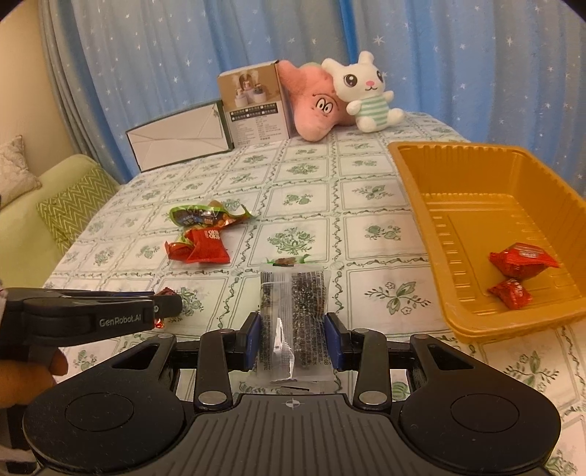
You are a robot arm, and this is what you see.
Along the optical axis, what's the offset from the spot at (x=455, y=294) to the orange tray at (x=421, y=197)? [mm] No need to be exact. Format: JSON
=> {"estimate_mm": 76}
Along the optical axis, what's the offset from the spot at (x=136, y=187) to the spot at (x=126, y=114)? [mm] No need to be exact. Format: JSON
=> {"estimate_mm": 465}
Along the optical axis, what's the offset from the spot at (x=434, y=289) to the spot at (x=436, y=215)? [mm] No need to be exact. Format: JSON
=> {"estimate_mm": 73}
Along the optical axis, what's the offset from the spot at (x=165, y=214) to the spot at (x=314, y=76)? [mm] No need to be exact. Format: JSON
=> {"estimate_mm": 95}
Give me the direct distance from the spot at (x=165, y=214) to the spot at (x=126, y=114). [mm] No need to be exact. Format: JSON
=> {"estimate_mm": 1035}
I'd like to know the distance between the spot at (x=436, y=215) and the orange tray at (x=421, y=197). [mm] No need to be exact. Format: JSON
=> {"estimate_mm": 99}
